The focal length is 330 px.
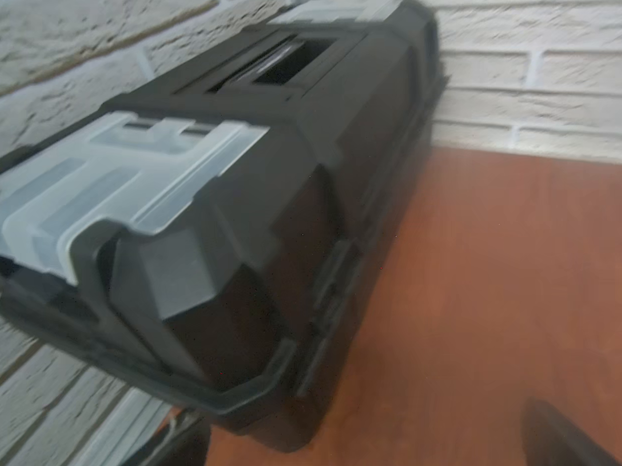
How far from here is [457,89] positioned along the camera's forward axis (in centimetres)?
45.3

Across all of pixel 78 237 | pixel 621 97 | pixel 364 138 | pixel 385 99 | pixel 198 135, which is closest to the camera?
pixel 78 237

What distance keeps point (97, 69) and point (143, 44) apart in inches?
1.73

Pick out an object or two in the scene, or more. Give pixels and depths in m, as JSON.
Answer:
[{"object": "black toolbox", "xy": [208, 228], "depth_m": 0.151}]

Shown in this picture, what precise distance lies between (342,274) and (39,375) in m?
0.217

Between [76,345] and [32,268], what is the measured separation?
0.049 m

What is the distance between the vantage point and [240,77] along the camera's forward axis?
285 mm

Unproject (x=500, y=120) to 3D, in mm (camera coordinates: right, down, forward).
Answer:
(279, -155, 448)

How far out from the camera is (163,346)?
6.12 inches

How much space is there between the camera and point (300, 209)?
0.602 ft

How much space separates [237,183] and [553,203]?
367 millimetres

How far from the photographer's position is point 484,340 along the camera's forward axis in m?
0.268

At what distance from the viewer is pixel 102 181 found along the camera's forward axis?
193mm

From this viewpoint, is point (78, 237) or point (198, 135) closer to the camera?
point (78, 237)

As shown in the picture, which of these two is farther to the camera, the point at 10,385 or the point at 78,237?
the point at 10,385

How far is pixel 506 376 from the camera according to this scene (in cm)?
24.4

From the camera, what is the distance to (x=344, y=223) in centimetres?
21.3

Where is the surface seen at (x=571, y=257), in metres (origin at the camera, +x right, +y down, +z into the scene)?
(0.263, 0.024, 0.298)
